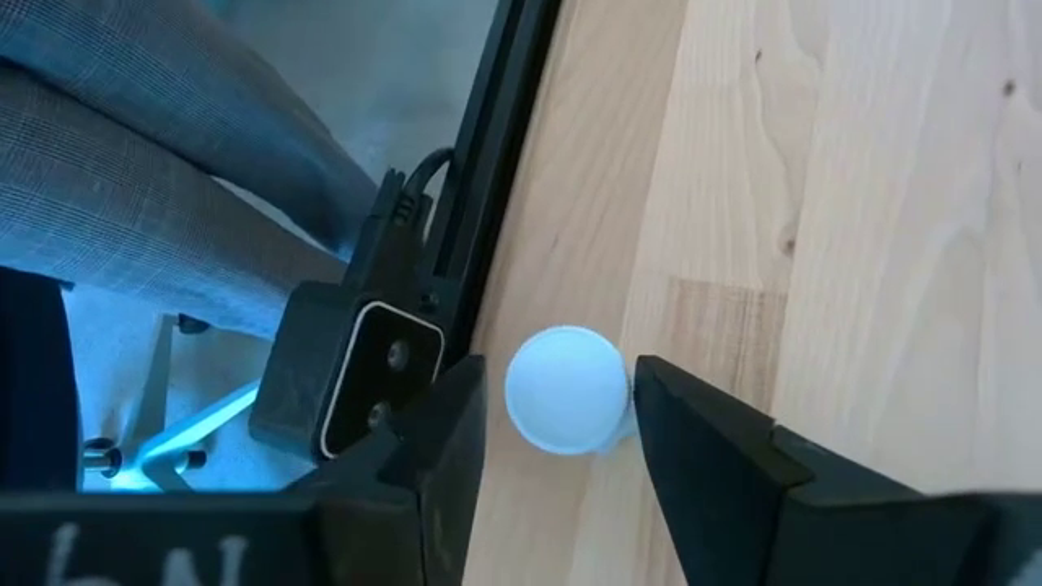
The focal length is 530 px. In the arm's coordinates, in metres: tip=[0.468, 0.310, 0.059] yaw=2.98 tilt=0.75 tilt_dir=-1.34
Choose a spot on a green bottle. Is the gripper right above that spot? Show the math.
Green bottle: pixel (569, 388)
Spot straight below the gripper: (566, 381)
Gap right in the picture ~ 0.001 m
Gap up in the picture ~ -0.002 m
Picture right, in the arm's axes = (cos(yaw), sin(yaw)) = (cos(2.98), sin(2.98)) = (-0.987, 0.161)
Picture up, in the arm's axes = (-sin(yaw), cos(yaw)) = (-0.161, -0.987)
Move = gap right * picture right + gap up * picture up = 0.001 * (-0.987, 0.161) + (-0.002) * (-0.161, -0.987) = (-0.001, 0.002) m
New position = tip + move = (0.468, 0.310) + (-0.001, 0.002) = (0.467, 0.312) m
Length of the move = sqrt((-0.001)**2 + 0.002**2) = 0.002 m
Lined up (within 0.02 m)? 0.002 < 0.02, so yes
